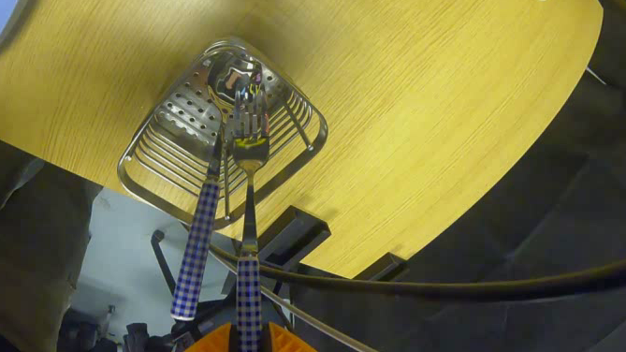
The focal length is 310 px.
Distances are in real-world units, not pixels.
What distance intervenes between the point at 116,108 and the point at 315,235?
233 mm

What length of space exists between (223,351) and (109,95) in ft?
0.695

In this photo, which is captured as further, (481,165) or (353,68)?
(481,165)

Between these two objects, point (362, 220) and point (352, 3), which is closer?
point (352, 3)

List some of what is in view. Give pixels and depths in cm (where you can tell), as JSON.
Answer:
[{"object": "fork", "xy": [251, 140]}, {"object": "wire cutlery holder", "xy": [170, 154]}, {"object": "dark cable", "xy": [487, 291]}, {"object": "wooden table", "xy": [395, 66], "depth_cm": 23.7}]

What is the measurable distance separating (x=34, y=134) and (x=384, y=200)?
0.349m

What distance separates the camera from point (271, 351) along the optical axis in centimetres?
10.1

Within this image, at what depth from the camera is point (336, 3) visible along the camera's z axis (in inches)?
7.70

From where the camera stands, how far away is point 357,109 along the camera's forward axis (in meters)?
0.252

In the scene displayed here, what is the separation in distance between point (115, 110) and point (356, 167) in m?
0.217

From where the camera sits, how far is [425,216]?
1.171 ft

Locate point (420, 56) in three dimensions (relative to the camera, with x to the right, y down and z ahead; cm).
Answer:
(9.7, -11.8, 23.6)

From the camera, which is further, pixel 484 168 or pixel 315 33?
pixel 484 168

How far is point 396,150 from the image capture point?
0.288 meters

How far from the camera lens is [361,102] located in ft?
0.819

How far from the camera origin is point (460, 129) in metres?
0.292

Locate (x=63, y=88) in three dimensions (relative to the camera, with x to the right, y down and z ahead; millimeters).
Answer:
(-183, -86, 169)

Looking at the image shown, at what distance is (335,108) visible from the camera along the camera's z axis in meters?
0.247
